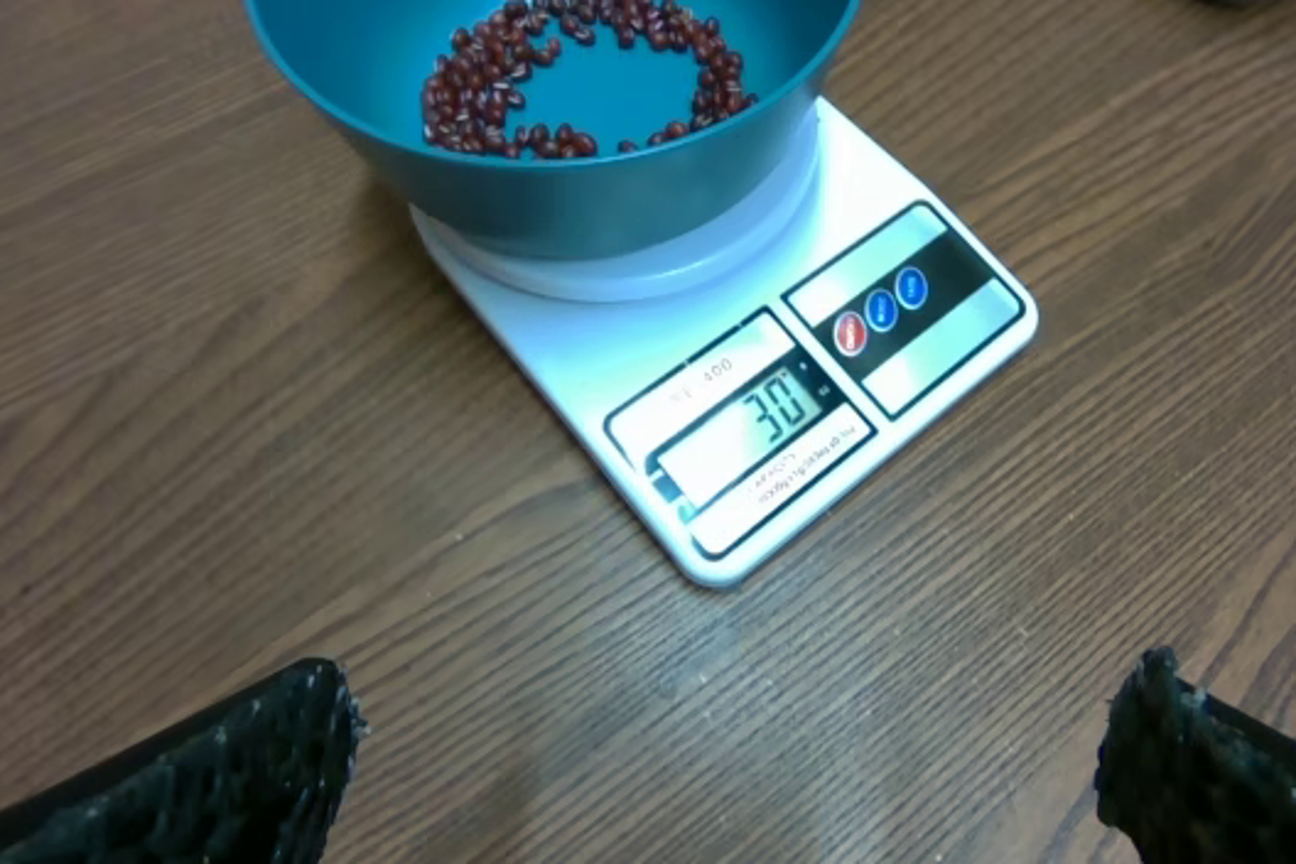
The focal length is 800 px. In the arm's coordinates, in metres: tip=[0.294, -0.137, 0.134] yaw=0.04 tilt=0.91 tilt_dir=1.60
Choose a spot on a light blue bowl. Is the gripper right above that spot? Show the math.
Light blue bowl: at (352, 33)
Where the gripper would land: (728, 767)
Gap right in the picture ≈ -0.117 m
Gap up in the picture ≈ 0.197 m
Picture right, in the arm's axes = (cos(yaw), sin(yaw)) = (cos(0.04), sin(0.04)) = (0.999, 0.040)
Picture up, in the arm's axes = (-sin(yaw), cos(yaw)) = (-0.040, 0.999)
Move = gap right · picture right + gap up · picture up = -0.117 · (0.999, 0.040) + 0.197 · (-0.040, 0.999) = (-0.125, 0.192) m
Goal = tip + move = (0.294, -0.137) + (-0.125, 0.192) = (0.169, 0.055) m
Length of the move = √((-0.125)² + 0.192²) = 0.229 m
Lined up (within 0.02 m)? 0.229 ≥ 0.02, so no
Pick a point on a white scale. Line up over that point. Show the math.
White scale: at (744, 357)
Where the gripper would land: (728, 767)
Gap right in the picture ≈ 0.003 m
Gap up in the picture ≈ 0.120 m
Picture right, in the arm's axes = (cos(yaw), sin(yaw)) = (cos(0.04), sin(0.04)) = (0.999, 0.040)
Picture up, in the arm's axes = (-sin(yaw), cos(yaw)) = (-0.040, 0.999)
Move = gap right · picture right + gap up · picture up = 0.003 · (0.999, 0.040) + 0.120 · (-0.040, 0.999) = (-0.002, 0.120) m
Goal = tip + move = (0.294, -0.137) + (-0.002, 0.120) = (0.292, -0.017) m
Length of the move = √((-0.002)² + 0.120²) = 0.120 m
Lined up to begin with (within 0.02 m)? 0.120 ≥ 0.02, so no
